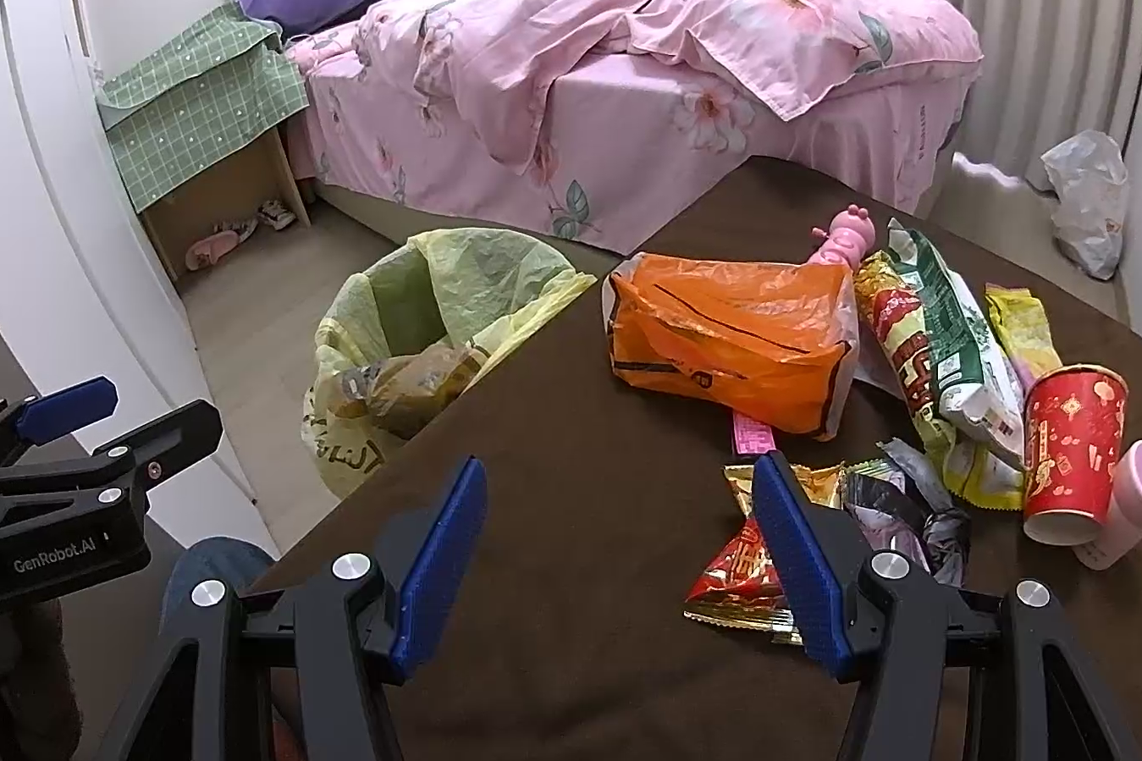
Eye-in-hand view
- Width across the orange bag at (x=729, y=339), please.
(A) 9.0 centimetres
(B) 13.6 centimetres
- (B)
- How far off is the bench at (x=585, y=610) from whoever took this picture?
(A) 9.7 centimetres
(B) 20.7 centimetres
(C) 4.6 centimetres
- (B)
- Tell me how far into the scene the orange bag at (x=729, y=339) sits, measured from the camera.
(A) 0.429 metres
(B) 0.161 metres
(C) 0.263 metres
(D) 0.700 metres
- (C)
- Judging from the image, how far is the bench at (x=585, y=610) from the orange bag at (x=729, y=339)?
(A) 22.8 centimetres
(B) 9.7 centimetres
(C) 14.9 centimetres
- (C)
